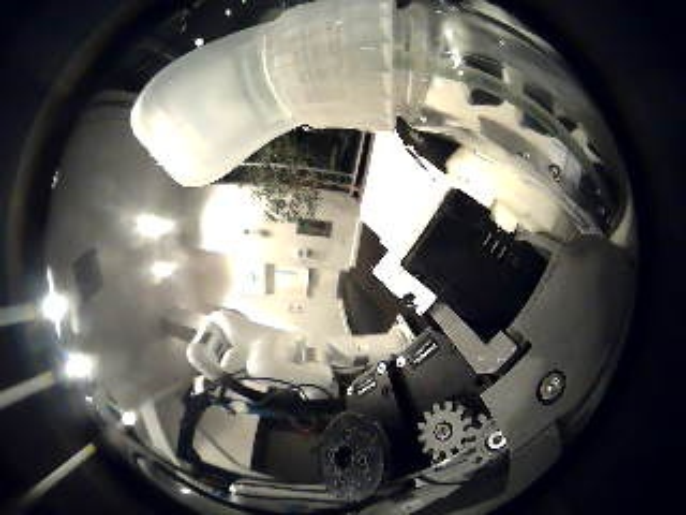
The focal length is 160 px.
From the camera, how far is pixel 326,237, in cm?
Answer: 316.4cm
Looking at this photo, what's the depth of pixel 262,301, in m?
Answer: 3.564m
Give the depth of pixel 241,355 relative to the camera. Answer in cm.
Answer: 33.3cm
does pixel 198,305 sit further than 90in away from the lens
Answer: yes
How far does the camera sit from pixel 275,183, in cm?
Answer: 198.9cm
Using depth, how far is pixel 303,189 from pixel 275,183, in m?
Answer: 0.392m
